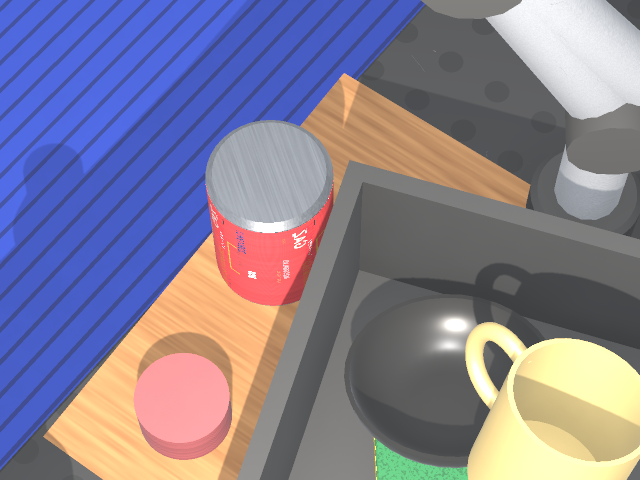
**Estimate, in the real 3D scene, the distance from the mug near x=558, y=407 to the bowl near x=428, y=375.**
10.3 cm

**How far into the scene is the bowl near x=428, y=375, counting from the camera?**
97.2 cm

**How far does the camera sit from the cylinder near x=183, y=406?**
96.2 cm

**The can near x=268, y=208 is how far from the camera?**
93.0 cm

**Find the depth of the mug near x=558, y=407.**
89.3 cm

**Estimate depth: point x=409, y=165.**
106.8 cm

